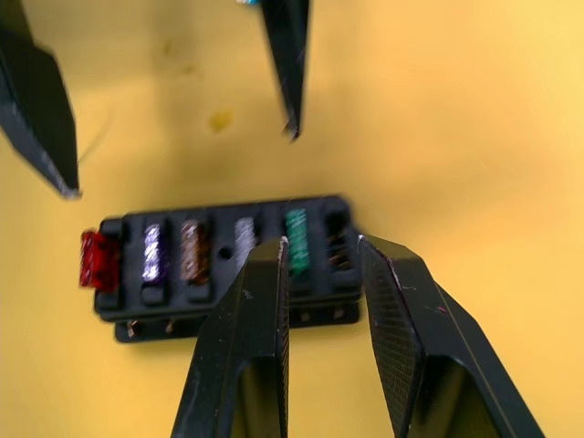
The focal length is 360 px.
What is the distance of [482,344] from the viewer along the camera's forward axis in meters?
0.062

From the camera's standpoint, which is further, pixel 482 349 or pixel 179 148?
pixel 179 148

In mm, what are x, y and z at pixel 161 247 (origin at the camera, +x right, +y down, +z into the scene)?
(-43, 9, 119)

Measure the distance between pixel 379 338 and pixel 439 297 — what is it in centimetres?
2.0

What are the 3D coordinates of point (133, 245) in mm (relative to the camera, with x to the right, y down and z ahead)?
(-54, 9, 123)

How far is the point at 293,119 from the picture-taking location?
0.111 metres

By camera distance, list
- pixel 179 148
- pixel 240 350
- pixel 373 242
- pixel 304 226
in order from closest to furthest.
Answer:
pixel 240 350, pixel 373 242, pixel 304 226, pixel 179 148

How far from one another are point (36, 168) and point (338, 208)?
94 millimetres

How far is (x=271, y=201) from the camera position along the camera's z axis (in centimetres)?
12.9

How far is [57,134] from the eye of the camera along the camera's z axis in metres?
0.113

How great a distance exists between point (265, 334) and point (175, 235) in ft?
0.240

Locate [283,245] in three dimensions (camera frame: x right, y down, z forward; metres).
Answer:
(-0.002, 0.007, 0.095)

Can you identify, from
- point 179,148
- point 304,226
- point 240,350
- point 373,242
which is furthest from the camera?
point 179,148

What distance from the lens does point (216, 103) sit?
0.170 m

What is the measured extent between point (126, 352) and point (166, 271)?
0.043 meters

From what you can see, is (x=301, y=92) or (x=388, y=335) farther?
(x=301, y=92)

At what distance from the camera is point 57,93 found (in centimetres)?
12.0

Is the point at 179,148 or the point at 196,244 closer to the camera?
the point at 196,244

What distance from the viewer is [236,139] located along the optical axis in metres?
0.163

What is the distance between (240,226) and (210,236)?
0.48 inches

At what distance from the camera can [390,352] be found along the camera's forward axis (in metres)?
0.073

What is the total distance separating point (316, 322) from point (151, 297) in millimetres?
55

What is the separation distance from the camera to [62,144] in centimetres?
11.4
